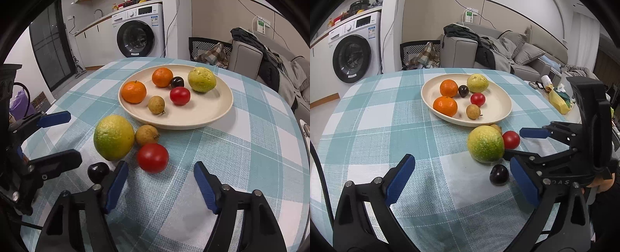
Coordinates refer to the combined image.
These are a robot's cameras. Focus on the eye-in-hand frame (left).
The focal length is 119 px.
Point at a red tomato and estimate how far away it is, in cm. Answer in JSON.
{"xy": [153, 158], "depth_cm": 11.3}
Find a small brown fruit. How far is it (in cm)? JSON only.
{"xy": [146, 135], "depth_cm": 13.6}
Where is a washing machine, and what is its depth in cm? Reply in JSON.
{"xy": [135, 38], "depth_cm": 106.6}
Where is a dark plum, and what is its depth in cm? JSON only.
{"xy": [98, 172], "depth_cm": 10.9}
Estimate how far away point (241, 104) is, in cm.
20.2
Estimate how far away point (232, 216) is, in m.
0.044
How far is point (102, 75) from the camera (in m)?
0.341
